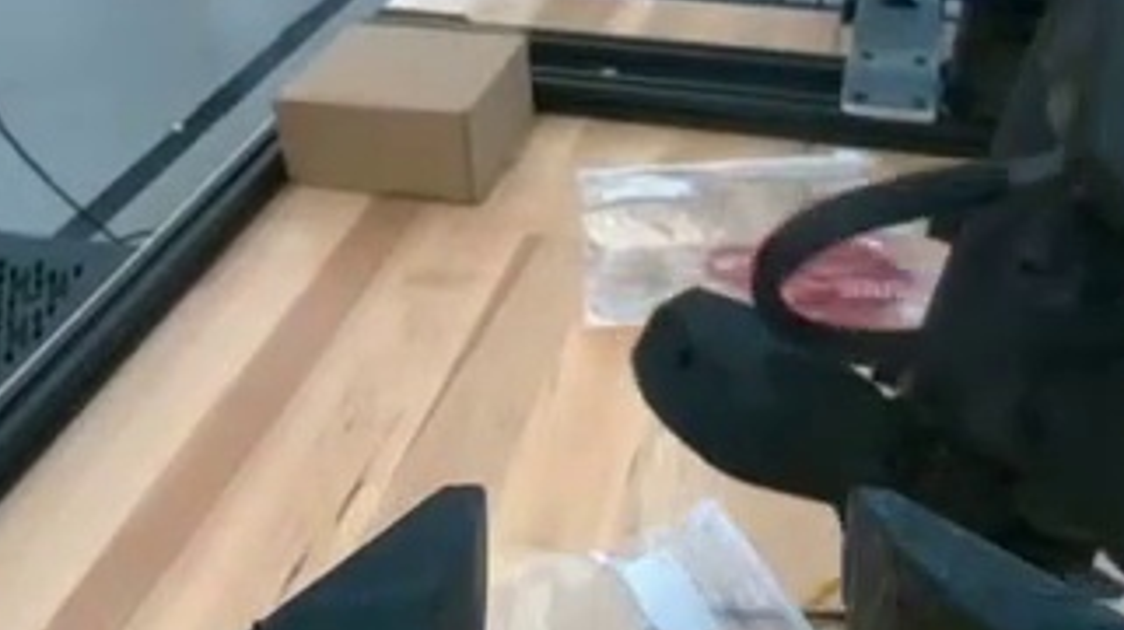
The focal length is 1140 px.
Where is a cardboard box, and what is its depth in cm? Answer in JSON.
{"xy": [404, 110], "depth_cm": 56.8}
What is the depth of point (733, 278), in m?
0.528
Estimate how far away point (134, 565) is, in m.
0.405
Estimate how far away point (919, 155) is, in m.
0.615
